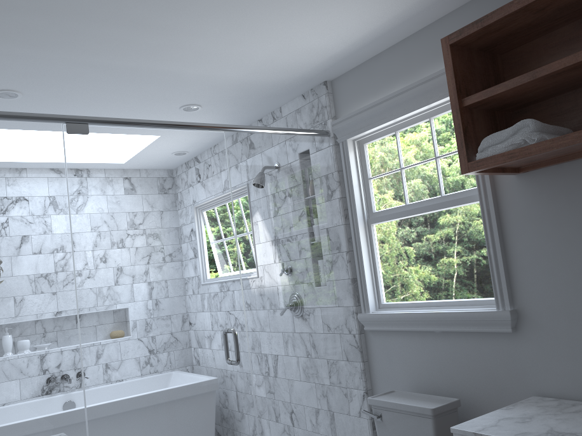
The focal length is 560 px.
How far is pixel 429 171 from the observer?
1537 centimetres

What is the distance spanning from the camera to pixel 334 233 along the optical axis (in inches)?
261

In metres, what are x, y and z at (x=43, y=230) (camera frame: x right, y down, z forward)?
(-2.96, 0.14, 6.73)

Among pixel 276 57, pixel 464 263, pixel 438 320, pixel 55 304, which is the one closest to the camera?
pixel 438 320

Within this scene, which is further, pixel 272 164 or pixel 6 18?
pixel 272 164

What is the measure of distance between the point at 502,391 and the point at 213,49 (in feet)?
6.94

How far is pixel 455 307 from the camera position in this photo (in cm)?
277

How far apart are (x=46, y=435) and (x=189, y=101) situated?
3.37 meters

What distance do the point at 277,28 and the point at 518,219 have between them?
4.57 ft

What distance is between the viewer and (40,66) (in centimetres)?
274

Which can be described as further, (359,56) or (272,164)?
(272,164)

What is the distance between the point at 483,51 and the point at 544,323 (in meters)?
1.17

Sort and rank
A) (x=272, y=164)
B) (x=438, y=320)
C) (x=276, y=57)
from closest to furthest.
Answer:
(x=438, y=320) → (x=276, y=57) → (x=272, y=164)

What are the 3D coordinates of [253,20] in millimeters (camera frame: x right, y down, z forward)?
(-170, -888, 2533)

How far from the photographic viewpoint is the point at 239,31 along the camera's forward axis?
262 cm

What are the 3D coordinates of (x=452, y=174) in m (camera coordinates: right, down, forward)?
(4.30, -1.17, 15.02)

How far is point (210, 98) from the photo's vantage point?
3512 mm

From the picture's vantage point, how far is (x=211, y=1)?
2.32m

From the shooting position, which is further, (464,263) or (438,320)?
(464,263)

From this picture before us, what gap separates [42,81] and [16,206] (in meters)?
4.42

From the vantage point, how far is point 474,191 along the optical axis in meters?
2.70

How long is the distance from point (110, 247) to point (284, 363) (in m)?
2.65

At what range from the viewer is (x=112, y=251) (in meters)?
6.89
